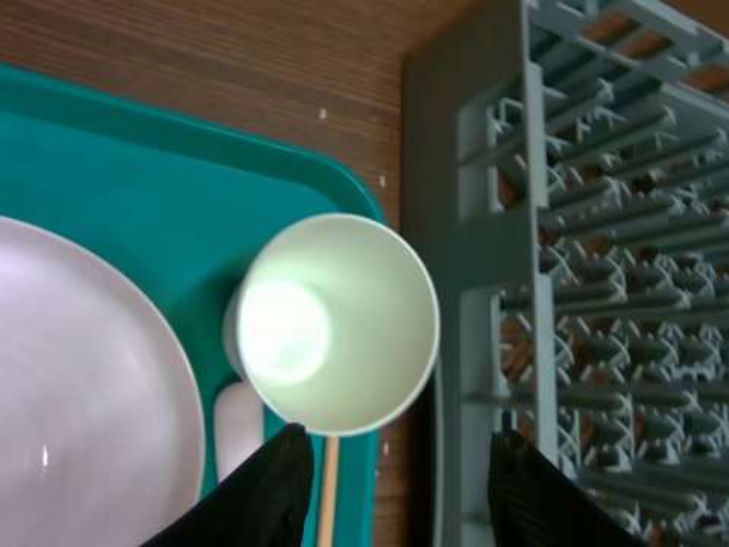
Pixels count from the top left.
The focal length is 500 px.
Where does the white plate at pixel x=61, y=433 sit laterally compared with the fingertips? Answer in mm.
Left 136 mm.

would 40 mm of forward travel leave the gripper short of the white plate
Return a boolean.
True

